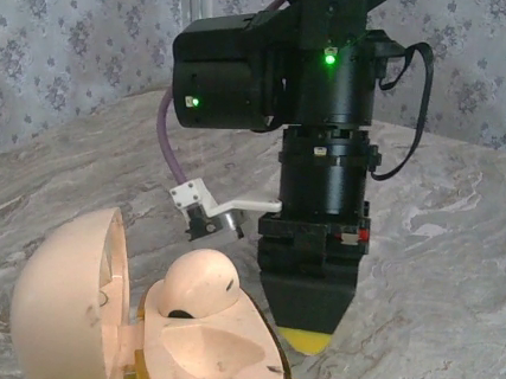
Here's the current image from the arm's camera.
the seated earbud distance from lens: 0.07 m
